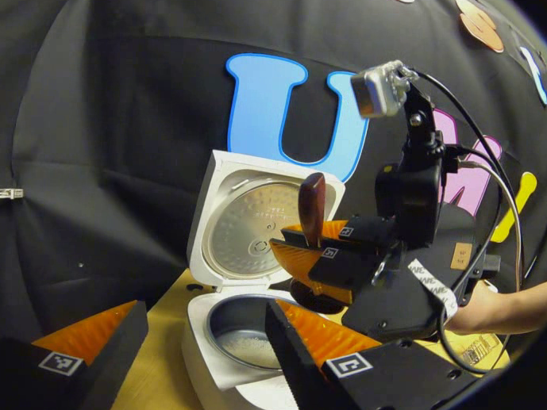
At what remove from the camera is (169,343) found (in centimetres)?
41.8

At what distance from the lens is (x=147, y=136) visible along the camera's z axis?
1.644ft

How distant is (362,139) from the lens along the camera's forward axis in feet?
1.66

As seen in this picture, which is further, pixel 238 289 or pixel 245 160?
pixel 238 289

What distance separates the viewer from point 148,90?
45.7cm

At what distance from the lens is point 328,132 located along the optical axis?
19.79 inches

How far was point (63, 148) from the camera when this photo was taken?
17.28 inches

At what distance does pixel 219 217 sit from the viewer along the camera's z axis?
352 millimetres

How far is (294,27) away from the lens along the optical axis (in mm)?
415

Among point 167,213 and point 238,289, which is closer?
point 238,289

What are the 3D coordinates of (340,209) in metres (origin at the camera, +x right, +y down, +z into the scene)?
(0.157, 0.014, 0.574)

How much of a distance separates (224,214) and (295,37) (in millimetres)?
433

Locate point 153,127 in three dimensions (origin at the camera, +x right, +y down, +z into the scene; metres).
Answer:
(-0.260, -0.198, 0.493)

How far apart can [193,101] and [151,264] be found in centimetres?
53.8

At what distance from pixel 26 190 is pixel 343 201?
74.9cm

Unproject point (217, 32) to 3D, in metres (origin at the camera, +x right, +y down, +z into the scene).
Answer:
(-0.091, -0.413, 0.414)

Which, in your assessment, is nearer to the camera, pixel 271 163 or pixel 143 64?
pixel 271 163

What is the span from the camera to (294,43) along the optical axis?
1.405 feet

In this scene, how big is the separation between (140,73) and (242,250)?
1.587 ft

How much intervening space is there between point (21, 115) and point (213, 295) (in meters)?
0.63

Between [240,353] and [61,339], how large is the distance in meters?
0.39
